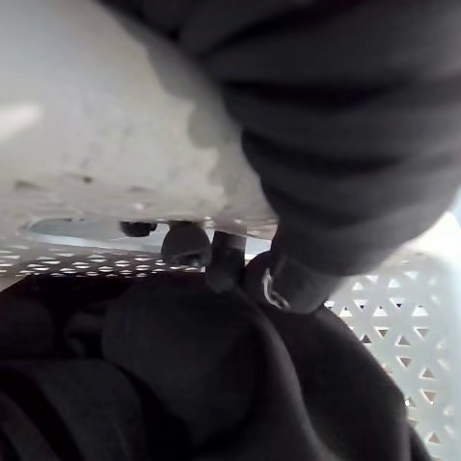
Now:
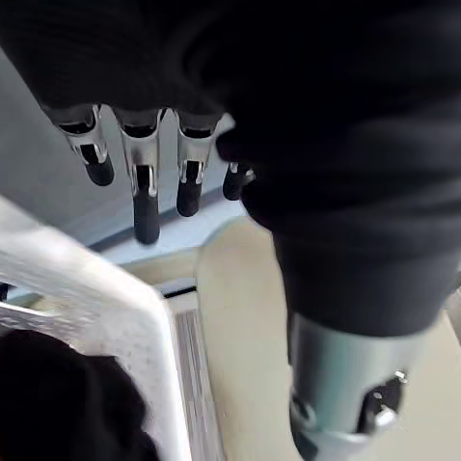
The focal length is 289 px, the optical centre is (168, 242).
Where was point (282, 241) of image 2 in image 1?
on the gripper
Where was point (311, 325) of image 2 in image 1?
on the gripper
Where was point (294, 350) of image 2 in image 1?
on the gripper
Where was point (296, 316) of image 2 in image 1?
on the gripper
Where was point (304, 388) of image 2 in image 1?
on the gripper
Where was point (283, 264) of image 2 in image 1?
on the gripper
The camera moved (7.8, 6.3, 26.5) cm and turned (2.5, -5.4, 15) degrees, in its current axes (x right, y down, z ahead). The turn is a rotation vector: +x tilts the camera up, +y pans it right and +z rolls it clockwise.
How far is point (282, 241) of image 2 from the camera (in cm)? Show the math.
In image 1: it moves with the camera, so can't triangulate
Depth ≈ 6.7 cm
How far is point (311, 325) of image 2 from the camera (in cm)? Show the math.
In image 1: it moves with the camera, so can't triangulate
Depth ≈ 7.1 cm
